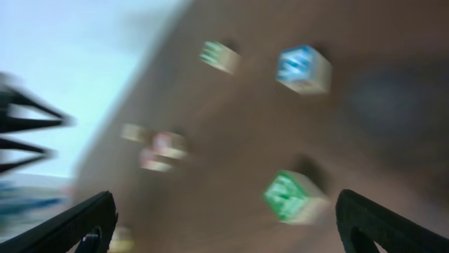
how far should the hand go to the side and up or down to be in front of the block near [304, 67]
Tell me briefly.
Answer: Shift it 69 mm to the right and 36 mm up.
Camera-to-block near [304, 67] range? Tell me briefly.
Answer: About 192 mm from the camera.
